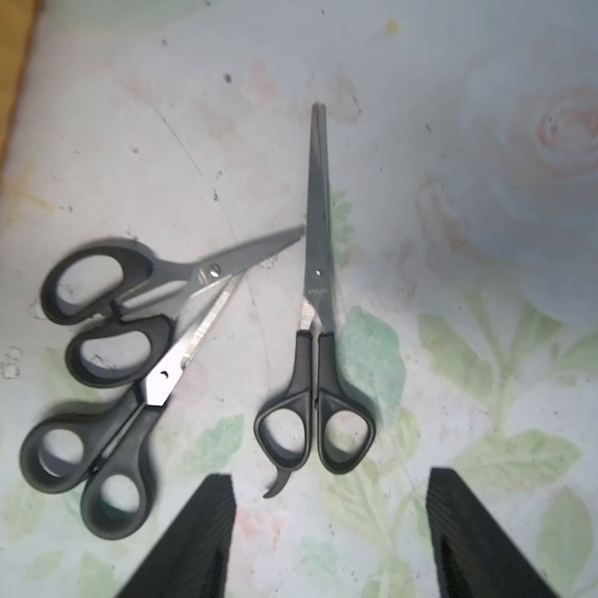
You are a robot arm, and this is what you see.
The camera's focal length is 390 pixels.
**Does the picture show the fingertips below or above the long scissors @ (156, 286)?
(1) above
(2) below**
(2) below

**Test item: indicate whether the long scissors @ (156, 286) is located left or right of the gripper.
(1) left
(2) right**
(1) left

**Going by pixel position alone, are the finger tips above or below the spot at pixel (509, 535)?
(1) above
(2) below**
(1) above

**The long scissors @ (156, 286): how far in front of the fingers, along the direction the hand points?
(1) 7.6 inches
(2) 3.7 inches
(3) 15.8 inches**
(2) 3.7 inches

